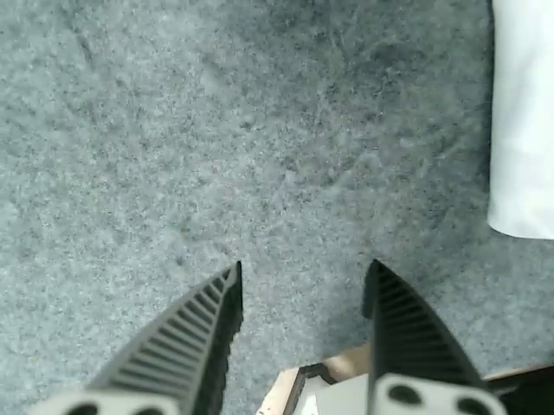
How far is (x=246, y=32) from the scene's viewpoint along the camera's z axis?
0.557ft

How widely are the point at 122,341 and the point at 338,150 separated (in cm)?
16.7

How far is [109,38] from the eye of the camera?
16.9 cm

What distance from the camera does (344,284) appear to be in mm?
219

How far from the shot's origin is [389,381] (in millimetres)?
76

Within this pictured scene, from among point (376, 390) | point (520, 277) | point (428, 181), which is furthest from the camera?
point (520, 277)

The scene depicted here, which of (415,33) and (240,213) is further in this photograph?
(240,213)

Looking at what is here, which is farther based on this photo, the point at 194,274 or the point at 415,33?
the point at 194,274

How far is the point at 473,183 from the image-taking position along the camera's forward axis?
200 millimetres

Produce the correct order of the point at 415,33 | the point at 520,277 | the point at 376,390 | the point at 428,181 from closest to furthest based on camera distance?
the point at 376,390 < the point at 415,33 < the point at 428,181 < the point at 520,277

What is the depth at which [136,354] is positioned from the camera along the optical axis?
0.285 feet

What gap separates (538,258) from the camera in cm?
21.9

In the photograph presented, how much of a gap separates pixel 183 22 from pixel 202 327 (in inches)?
5.20

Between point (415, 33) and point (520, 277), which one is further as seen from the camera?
point (520, 277)

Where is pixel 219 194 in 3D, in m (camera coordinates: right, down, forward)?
(-0.028, -0.007, 0.197)

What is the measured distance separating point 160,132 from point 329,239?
3.97 inches

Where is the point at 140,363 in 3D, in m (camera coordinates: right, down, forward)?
(-0.029, 0.033, 0.084)

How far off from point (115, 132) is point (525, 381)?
11.37 inches

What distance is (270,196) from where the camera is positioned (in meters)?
0.198

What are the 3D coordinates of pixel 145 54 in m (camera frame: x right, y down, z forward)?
(-0.057, -0.068, 0.172)

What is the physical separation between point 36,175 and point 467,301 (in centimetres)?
24.2

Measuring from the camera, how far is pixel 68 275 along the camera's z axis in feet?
0.700

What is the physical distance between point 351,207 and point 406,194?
0.028 meters
